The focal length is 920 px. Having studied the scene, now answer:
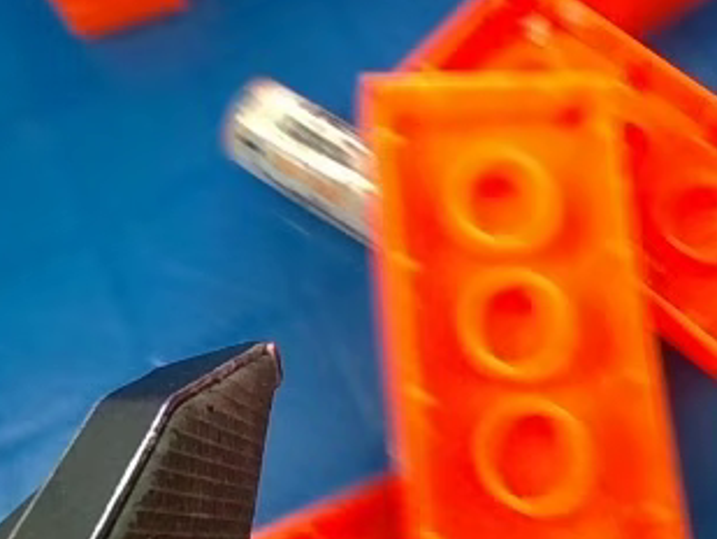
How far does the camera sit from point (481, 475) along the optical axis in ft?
0.325

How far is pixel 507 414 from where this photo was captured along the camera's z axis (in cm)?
10.1

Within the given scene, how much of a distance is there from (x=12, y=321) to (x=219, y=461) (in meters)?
0.073

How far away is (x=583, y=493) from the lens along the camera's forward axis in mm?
98

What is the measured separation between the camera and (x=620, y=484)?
98mm

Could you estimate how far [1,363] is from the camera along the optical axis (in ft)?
0.470

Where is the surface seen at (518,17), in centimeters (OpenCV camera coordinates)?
(2.4, -3.8, 13.9)

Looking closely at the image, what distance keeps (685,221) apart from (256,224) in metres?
0.064

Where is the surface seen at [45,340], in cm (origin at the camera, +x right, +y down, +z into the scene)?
(-4.7, 1.1, 14.4)

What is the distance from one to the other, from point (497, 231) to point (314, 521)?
0.041 m

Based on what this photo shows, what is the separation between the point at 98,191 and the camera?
15.2cm

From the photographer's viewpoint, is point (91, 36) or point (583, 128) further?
point (91, 36)

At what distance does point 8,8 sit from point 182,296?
66mm

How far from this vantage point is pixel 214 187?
0.149 meters

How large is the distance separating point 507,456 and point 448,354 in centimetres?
1.3

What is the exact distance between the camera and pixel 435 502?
0.324 feet

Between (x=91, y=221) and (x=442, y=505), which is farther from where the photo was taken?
(x=91, y=221)

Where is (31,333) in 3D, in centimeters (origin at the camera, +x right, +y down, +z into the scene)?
(-5.0, 1.0, 14.4)

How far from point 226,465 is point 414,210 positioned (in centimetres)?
4.0

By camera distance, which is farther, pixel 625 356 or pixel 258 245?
pixel 258 245

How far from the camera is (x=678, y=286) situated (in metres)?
0.118
